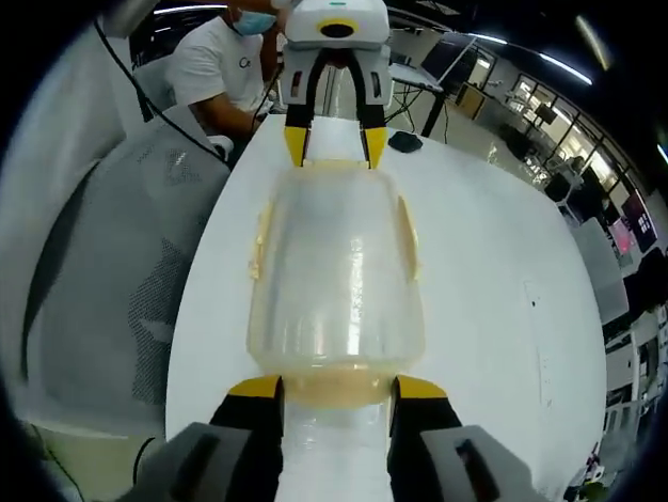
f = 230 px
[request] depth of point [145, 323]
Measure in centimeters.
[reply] 19.6 cm
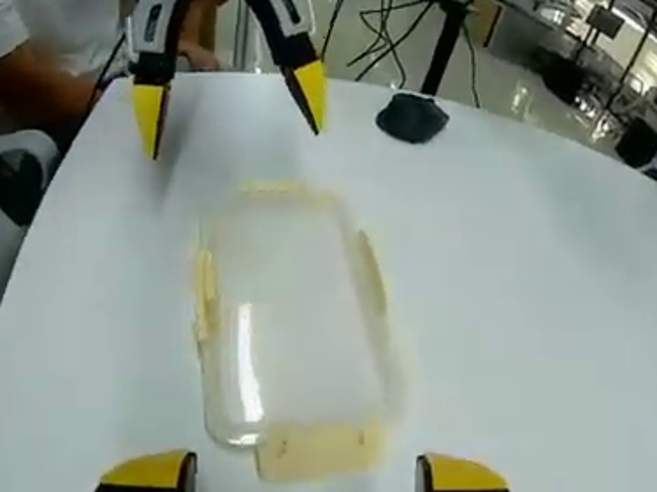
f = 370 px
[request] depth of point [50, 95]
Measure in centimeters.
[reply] 43.4 cm
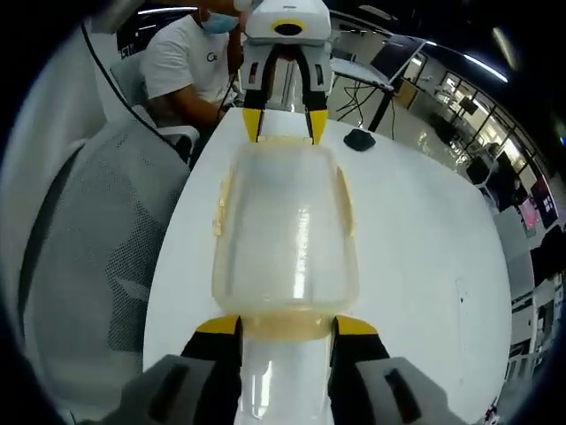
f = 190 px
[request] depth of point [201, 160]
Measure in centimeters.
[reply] 32.2 cm
